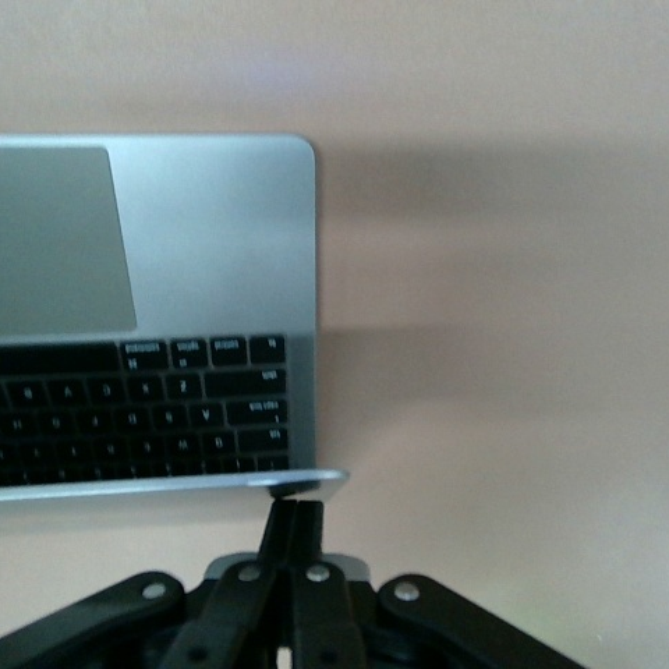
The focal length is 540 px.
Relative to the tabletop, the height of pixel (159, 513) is 0.0 in.
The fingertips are 5.0 in off the tabletop.
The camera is 9.7 in above the tabletop.
